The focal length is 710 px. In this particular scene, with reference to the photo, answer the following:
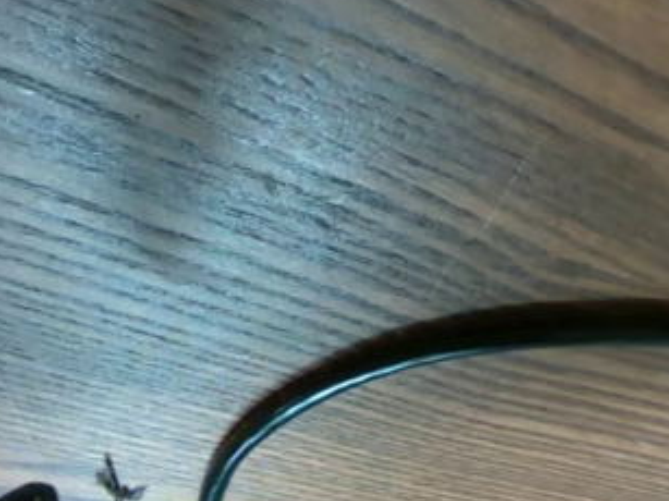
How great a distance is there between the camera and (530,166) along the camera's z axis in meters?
0.092

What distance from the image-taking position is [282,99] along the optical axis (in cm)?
8.9

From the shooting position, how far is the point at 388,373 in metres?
0.121

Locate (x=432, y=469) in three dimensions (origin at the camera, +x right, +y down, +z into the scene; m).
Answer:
(0.020, 0.045, 0.143)

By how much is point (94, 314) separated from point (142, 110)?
0.135 feet

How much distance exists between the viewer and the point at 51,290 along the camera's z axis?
0.115 meters

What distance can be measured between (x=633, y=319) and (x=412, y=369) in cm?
3.8

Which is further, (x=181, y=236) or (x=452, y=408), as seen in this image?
(x=452, y=408)

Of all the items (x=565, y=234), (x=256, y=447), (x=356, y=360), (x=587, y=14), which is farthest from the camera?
(x=256, y=447)

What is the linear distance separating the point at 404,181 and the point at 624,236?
0.108 ft

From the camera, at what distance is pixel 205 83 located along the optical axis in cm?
8.8

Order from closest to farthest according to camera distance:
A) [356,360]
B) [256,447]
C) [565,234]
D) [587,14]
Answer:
[587,14] < [565,234] < [356,360] < [256,447]

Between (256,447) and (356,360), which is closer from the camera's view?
(356,360)

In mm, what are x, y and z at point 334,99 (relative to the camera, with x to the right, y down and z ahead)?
(0, -18, 88)

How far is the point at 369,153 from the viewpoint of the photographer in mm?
93

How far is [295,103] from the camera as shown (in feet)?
0.292

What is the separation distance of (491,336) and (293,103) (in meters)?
0.051

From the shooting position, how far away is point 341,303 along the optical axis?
0.112 m

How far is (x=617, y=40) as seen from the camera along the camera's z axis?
79 millimetres

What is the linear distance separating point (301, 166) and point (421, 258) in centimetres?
2.3

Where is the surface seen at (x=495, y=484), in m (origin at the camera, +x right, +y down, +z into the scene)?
(0.034, 0.050, 0.145)

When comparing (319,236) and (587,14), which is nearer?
(587,14)

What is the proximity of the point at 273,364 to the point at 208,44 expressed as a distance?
59mm
